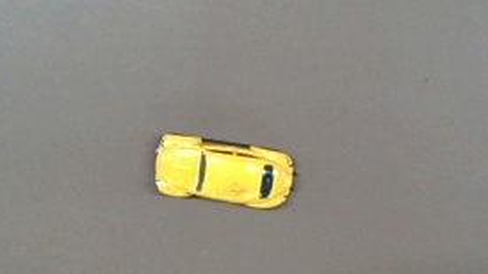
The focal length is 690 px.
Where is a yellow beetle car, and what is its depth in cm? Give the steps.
Pixel: (202, 168)
Endpoints: (155, 162), (292, 181)
Apparent size = √((292 - 155)² + (181 - 162)²) = 138 px
Actual size ≈ 10.6 cm
Distance from the camera = focal length × actual size / apparent size = 690 × 10.6 / 138 = 53.0 cm
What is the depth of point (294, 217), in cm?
55.3
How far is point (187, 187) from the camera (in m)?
0.527
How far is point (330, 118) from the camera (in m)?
0.537
